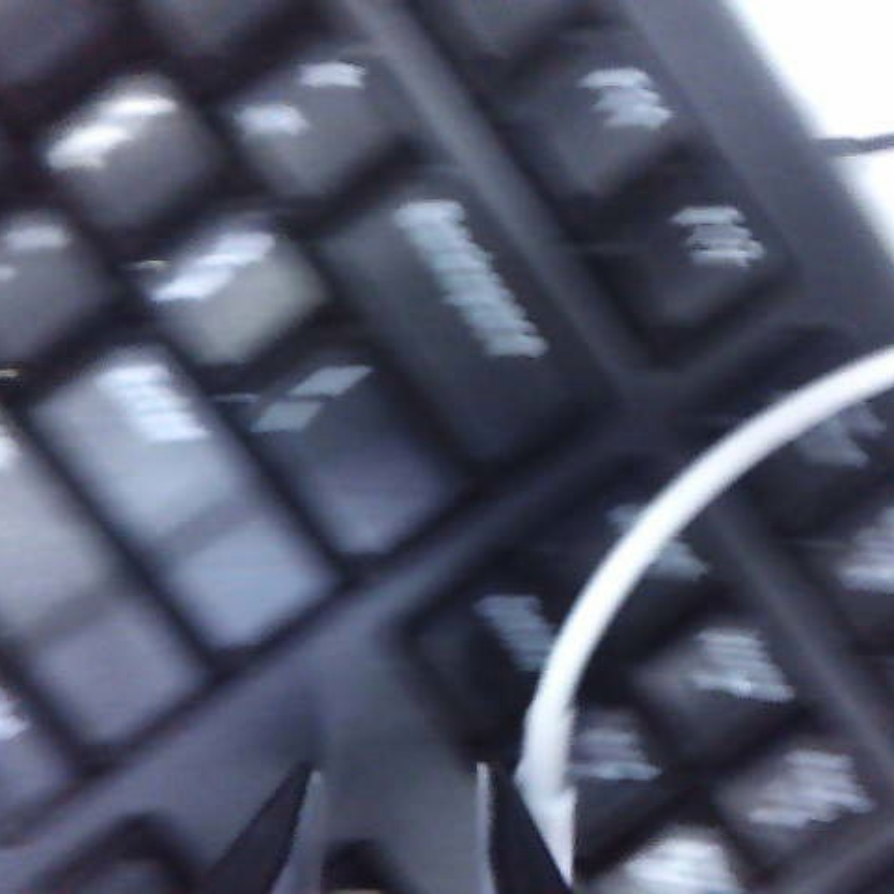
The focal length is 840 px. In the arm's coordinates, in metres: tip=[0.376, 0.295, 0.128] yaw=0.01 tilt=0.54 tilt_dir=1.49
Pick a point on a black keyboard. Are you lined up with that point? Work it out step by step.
Black keyboard: pixel (306, 325)
Where the gripper would land: (405, 738)
Error right in the picture ~ -0.012 m
Error up in the picture ~ 0.051 m
Picture right, in the arm's axes = (cos(yaw), sin(yaw)) = (cos(0.01), sin(0.01)) = (1.000, 0.010)
Picture up, in the arm's axes = (-sin(yaw), cos(yaw)) = (-0.010, 1.000)
Move = error right * picture right + error up * picture up = -0.012 * (1.000, 0.010) + 0.051 * (-0.010, 1.000) = (-0.013, 0.051) m
Goal = tip + move = (0.376, 0.295) + (-0.013, 0.051) = (0.363, 0.346) m
Length of the move = sqrt((-0.013)**2 + 0.051**2) = 0.053 m
Lined up (within 0.02 m)? 0.053 >= 0.02, so no
